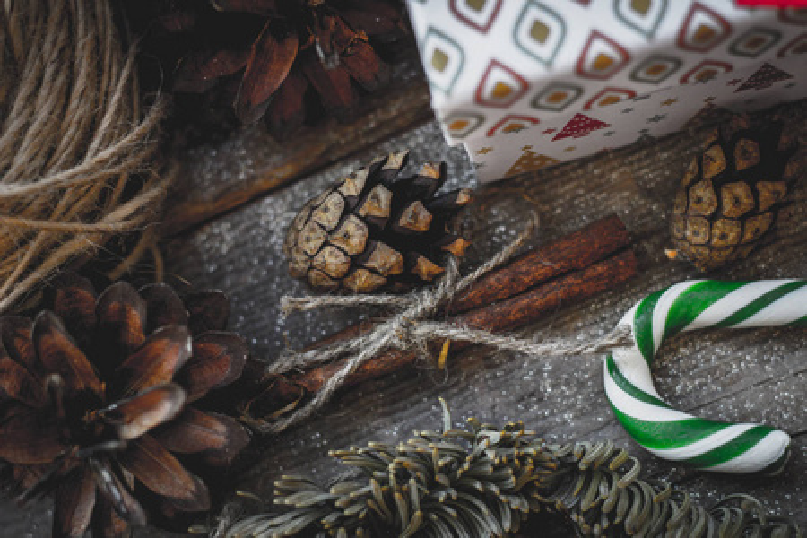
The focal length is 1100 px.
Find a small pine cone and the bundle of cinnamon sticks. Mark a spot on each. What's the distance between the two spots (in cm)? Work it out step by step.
Small pine cone: at (377, 230), depth ~ 21.6 cm
Bundle of cinnamon sticks: at (492, 302), depth ~ 23.1 cm
Difference across the image ~ 2.8 cm
Depth difference = 23.1 - 21.6 = 1.5 cm
Distance = sqrt(difference across the image**2 + depth difference**2) = sqrt(2.8**2 + 1.5**2) = 3.2 cm
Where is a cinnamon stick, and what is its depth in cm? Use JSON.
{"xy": [481, 320], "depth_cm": 22.8}
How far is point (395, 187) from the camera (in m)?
0.22
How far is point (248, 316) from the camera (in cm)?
24.3
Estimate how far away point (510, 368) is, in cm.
23.5
